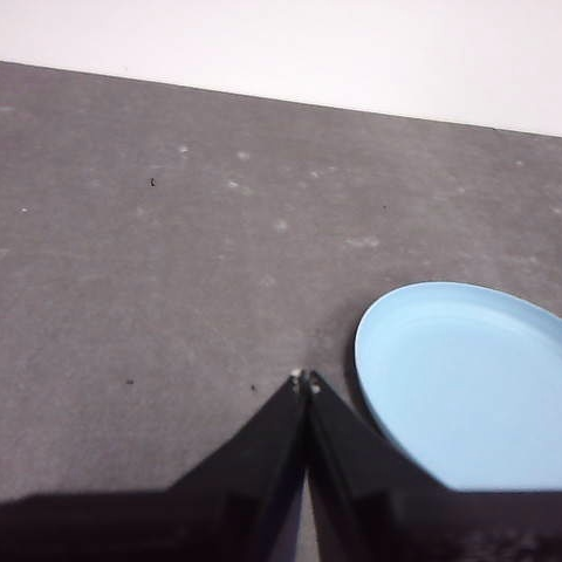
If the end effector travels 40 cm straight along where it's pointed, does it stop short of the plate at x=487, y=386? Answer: Nope.
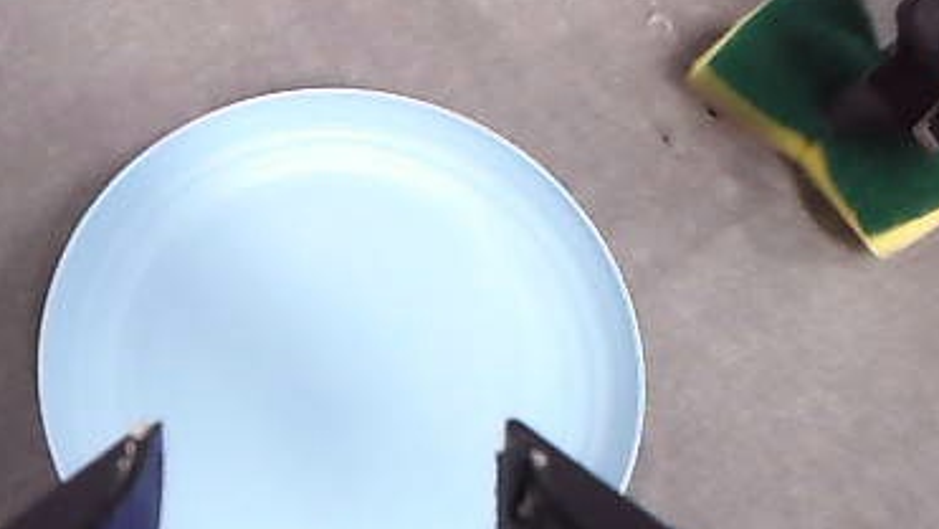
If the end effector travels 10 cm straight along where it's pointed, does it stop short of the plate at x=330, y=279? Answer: Yep.
